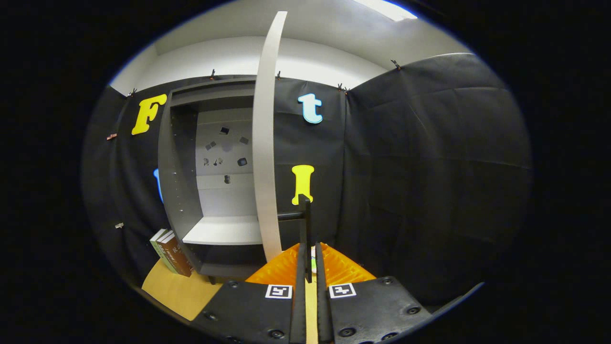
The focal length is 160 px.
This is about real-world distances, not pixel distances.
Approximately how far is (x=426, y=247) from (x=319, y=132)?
117.8 cm

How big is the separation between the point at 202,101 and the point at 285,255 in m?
0.601

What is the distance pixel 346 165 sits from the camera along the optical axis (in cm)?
127.3

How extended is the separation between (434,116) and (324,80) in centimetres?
104.0

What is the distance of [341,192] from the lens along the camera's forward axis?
4.340 ft

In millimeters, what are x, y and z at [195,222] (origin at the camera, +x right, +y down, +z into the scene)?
(-520, 236, 557)

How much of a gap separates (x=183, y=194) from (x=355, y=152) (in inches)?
47.21

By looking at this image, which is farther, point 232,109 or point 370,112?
point 370,112

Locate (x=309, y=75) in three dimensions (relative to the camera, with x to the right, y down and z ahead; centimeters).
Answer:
(0.6, -104.5, 110.3)

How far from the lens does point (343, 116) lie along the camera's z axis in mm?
1242

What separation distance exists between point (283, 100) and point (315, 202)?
98.2 centimetres

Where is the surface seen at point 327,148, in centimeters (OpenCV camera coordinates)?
(15.2, -27.1, 123.5)

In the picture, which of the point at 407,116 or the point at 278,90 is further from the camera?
the point at 278,90

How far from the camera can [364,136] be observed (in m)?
1.091

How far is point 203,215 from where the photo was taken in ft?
2.144

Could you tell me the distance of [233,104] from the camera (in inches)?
21.56

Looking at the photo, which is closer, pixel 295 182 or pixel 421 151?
pixel 421 151

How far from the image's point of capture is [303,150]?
1.175m

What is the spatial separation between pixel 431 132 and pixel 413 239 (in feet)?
2.144

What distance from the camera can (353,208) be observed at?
126.4 cm

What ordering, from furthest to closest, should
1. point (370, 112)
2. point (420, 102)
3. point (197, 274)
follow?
point (370, 112) > point (420, 102) > point (197, 274)

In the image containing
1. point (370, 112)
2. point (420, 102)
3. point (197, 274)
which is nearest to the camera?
point (197, 274)

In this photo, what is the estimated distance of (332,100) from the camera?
3.919ft
